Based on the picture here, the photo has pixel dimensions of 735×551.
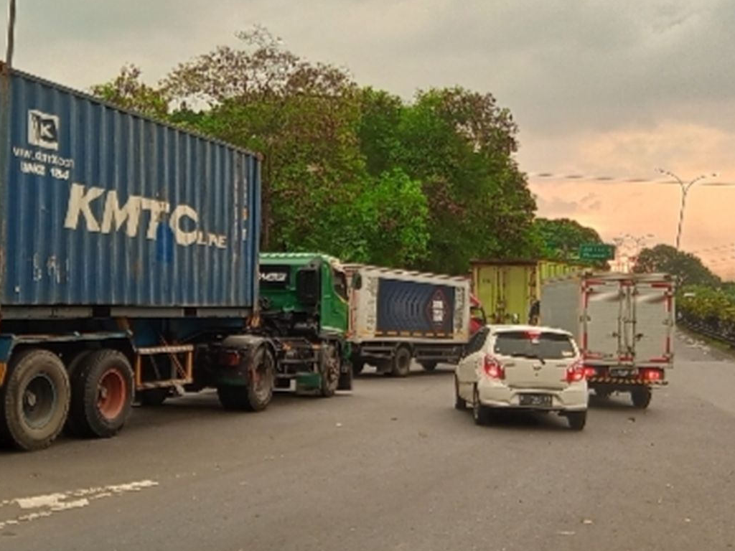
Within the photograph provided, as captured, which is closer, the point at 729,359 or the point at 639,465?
the point at 639,465

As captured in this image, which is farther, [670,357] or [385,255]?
[385,255]

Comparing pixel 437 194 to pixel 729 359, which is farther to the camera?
pixel 437 194

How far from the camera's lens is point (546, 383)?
14760 millimetres

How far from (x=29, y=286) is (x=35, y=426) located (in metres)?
1.52

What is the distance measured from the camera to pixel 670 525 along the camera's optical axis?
26.4 feet

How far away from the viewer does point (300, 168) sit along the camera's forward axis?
36358 mm

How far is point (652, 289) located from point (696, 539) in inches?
492

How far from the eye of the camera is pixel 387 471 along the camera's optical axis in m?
10.4

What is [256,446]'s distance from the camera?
12.2 metres

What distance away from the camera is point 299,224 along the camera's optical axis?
38.7m

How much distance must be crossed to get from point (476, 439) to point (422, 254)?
1343 inches

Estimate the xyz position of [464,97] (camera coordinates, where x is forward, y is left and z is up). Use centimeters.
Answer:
(5928, -546, 1006)

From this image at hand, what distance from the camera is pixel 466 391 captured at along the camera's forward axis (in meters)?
16.5

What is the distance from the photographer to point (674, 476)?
1075cm

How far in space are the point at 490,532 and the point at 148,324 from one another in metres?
7.92

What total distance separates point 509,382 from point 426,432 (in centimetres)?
156

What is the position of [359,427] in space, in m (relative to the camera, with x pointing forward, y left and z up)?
(14.57, 0.10, -2.11)

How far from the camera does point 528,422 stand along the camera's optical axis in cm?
1604

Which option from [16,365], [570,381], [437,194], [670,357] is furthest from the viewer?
[437,194]

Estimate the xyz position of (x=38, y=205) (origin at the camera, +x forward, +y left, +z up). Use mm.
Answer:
(11166, 3477, 740)

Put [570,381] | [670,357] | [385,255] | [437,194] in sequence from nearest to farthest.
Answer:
[570,381]
[670,357]
[385,255]
[437,194]

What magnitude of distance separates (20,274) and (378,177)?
43.3 meters
